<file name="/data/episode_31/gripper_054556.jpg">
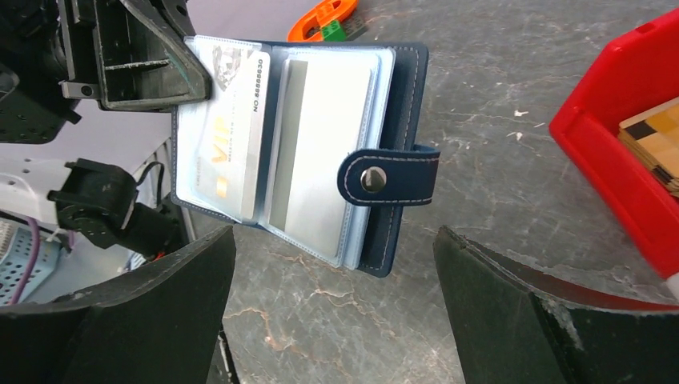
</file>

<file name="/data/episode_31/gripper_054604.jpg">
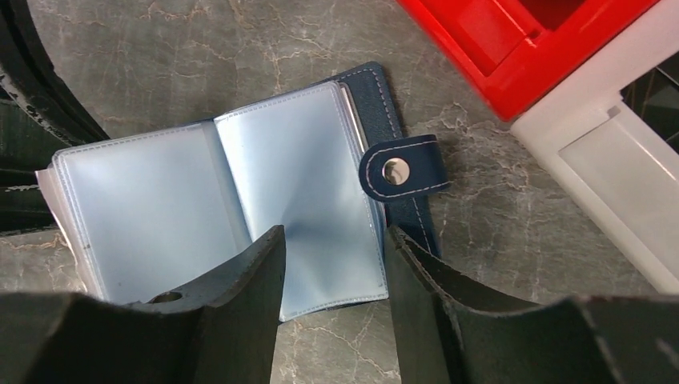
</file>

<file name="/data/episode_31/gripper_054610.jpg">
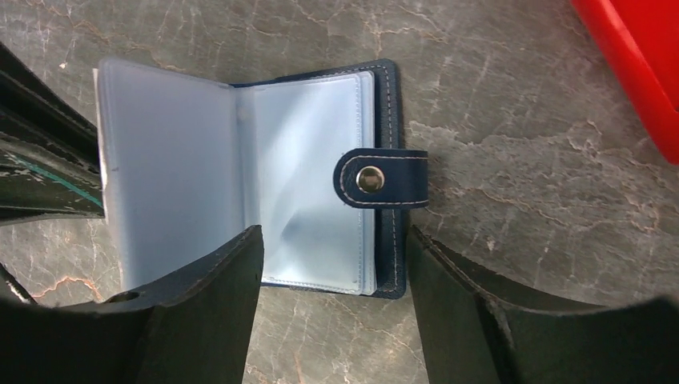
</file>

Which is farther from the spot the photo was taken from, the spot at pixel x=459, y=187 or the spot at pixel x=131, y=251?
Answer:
It would be the spot at pixel x=459, y=187.
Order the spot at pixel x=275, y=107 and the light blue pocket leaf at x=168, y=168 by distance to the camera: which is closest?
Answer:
The light blue pocket leaf at x=168, y=168 is closest.
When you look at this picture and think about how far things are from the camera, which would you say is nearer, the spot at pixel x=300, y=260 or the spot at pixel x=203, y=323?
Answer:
Closer: the spot at pixel x=203, y=323
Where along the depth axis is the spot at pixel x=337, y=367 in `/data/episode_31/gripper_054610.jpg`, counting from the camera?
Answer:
It's about 172 millimeters away.
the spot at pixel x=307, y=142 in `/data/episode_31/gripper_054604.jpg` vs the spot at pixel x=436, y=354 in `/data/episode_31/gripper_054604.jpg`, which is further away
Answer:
The spot at pixel x=307, y=142 in `/data/episode_31/gripper_054604.jpg` is further away.
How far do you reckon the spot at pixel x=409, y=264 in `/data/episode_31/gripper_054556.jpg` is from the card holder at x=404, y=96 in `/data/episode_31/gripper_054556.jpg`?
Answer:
Roughly 181 millimeters.
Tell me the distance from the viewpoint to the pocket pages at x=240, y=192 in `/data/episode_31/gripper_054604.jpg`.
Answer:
Roughly 156 millimeters from the viewpoint.
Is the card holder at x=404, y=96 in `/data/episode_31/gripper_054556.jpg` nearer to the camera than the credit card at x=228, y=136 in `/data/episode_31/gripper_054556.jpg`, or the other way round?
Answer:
I'd say the card holder.
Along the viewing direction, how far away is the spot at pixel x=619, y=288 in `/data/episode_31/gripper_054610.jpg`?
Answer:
That's 129 millimeters.
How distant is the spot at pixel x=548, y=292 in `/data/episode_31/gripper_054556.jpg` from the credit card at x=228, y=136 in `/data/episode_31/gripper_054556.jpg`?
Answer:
About 158 millimeters apart.
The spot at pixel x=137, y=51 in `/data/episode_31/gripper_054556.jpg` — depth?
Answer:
The spot at pixel x=137, y=51 in `/data/episode_31/gripper_054556.jpg` sits about 214 millimeters away.
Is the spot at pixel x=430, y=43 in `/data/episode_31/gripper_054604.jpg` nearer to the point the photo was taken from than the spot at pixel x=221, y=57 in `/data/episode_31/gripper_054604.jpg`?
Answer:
Yep.
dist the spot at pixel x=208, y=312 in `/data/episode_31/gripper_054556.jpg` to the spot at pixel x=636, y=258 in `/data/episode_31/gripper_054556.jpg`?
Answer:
My estimate is 240 millimeters.
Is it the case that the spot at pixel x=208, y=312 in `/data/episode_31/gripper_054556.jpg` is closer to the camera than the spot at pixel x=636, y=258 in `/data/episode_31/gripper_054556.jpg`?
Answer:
Yep.
